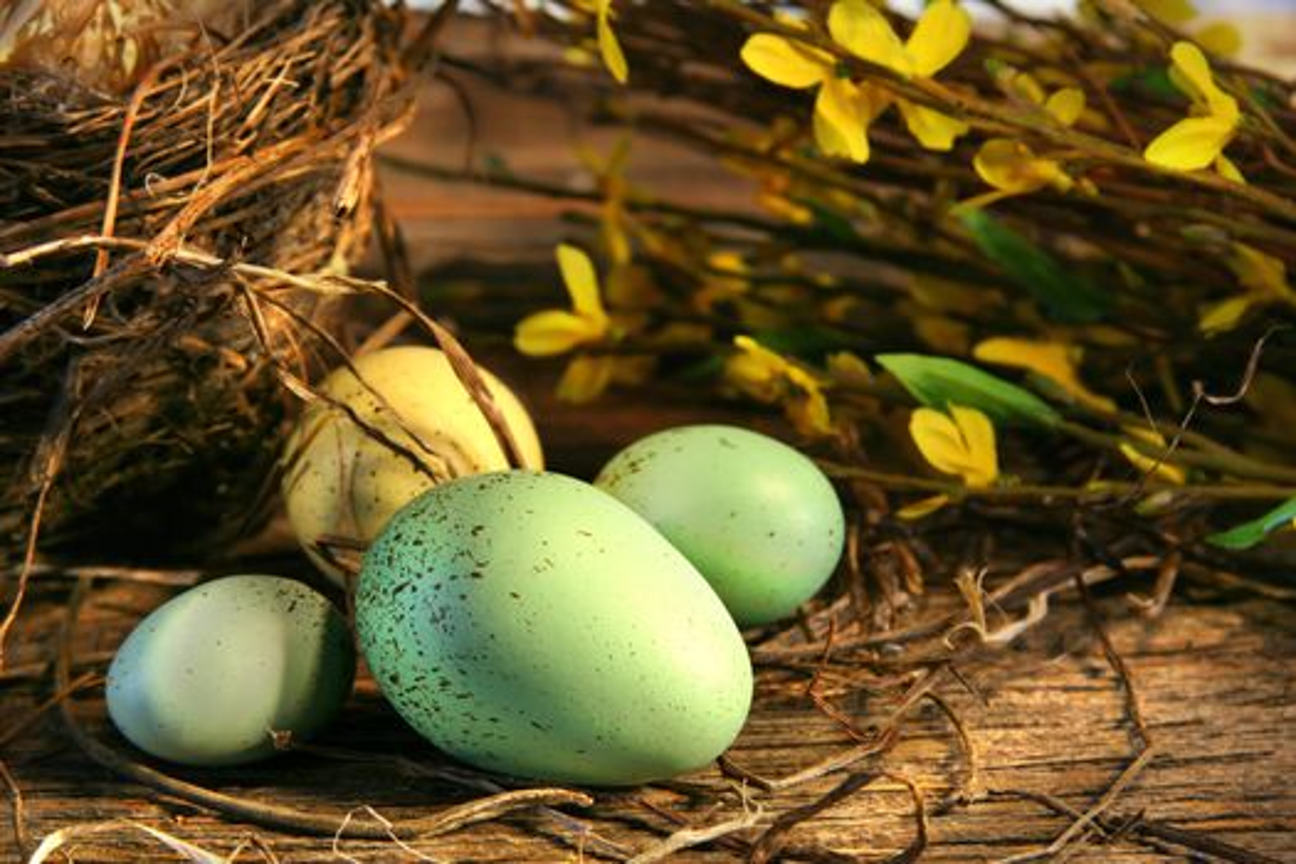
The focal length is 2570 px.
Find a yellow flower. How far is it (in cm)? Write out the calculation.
Pixel: (1045, 366)
Edge pixels: (988, 339), (1114, 403)
Span in the image = sqrt((1114 - 988)**2 + (403 - 339)**2) = 141 px
Physical span ~ 2.6 cm
Depth = focal length * physical span / span in the image = 2570 * 2.6 / 141 = 47.4 cm
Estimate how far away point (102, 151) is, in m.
0.393
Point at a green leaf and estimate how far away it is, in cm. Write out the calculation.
Pixel: (966, 388)
Edge pixels: (877, 359), (1060, 420)
Span in the image = sqrt((1060 - 877)**2 + (420 - 359)**2) = 193 px
Physical span ~ 3.3 cm
Depth = focal length * physical span / span in the image = 2570 * 3.3 / 193 = 43.9 cm
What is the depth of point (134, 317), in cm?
40.2
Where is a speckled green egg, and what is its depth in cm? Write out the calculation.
Pixel: (549, 635)
Edge pixels: (366, 556), (746, 714)
Span in the image = sqrt((746 - 366)**2 + (714 - 556)**2) = 412 px
Physical span ~ 5.9 cm
Depth = focal length * physical span / span in the image = 2570 * 5.9 / 412 = 36.8 cm
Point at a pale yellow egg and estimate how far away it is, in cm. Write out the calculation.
Pixel: (388, 448)
Edge pixels: (287, 507), (499, 381)
Span in the image = sqrt((499 - 287)**2 + (507 - 381)**2) = 247 px
Physical span ~ 4.0 cm
Depth = focal length * physical span / span in the image = 2570 * 4.0 / 247 = 41.6 cm
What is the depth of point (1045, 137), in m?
0.421
